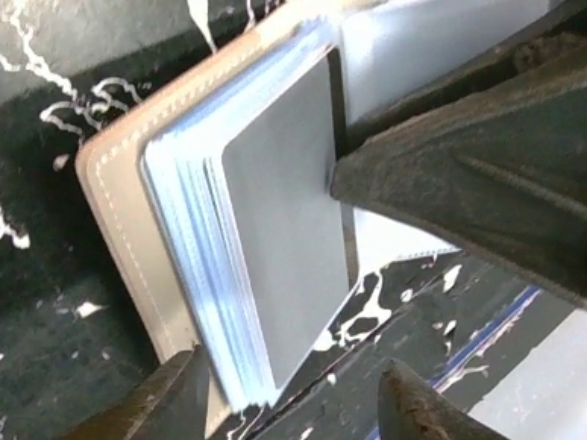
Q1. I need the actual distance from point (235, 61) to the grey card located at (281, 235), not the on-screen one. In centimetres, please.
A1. Approximately 4.6 centimetres.

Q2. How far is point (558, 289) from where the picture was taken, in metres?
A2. Approximately 0.168 metres.

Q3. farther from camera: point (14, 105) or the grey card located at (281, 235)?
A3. The grey card located at (281, 235).

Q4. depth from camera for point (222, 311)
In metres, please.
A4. Approximately 0.172 metres.

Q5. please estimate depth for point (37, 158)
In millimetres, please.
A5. Approximately 149 millimetres.

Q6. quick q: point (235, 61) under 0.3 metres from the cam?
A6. Yes.

